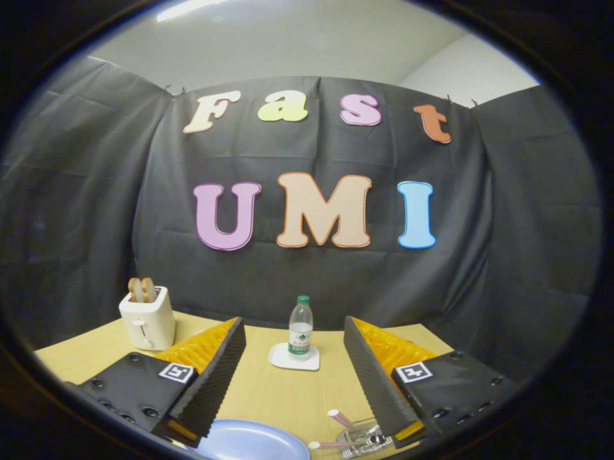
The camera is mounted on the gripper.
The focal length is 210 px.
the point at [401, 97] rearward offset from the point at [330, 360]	35.1 centimeters
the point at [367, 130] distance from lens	79.6 centimeters
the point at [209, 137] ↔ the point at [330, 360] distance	105.3 centimeters
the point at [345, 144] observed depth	78.8 centimeters
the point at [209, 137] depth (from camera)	76.8 centimeters
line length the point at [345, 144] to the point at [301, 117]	23.5 centimeters
